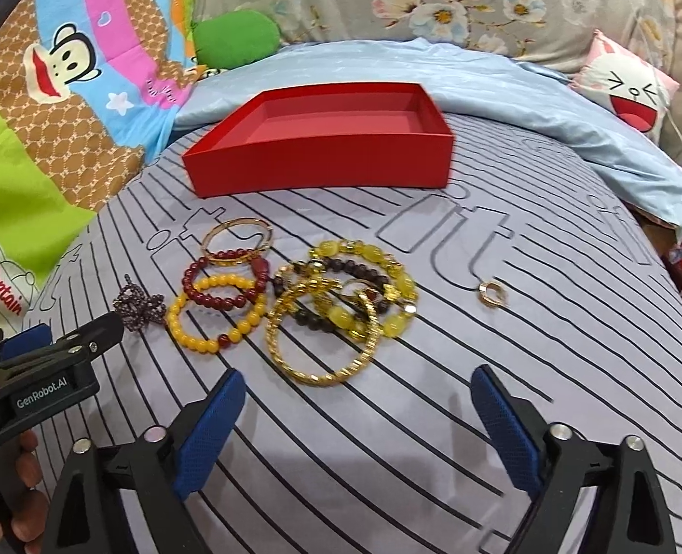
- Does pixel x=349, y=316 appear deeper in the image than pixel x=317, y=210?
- Nope.
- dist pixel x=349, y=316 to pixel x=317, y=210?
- The distance of pixel x=349, y=316 from pixel x=317, y=210 is about 4.3 inches.
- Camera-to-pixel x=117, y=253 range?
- Pixel x=117, y=253 is at a depth of 9.1 inches.
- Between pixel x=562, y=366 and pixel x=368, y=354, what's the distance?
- distance from pixel x=562, y=366 to pixel x=368, y=354 is roughly 4.4 inches
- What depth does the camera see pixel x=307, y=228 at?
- From where the picture was taken, pixel x=307, y=228 is about 8.6 inches away.
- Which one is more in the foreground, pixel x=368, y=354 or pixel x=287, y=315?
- Depth-wise, of pixel x=368, y=354 and pixel x=287, y=315, the nearer is pixel x=368, y=354.
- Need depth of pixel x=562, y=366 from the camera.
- From the viewpoint of this photo, pixel x=562, y=366 is 5.0 inches away.
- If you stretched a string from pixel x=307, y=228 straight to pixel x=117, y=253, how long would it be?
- Measured in 3D, the distance from pixel x=307, y=228 to pixel x=117, y=253 is 7.6 inches.
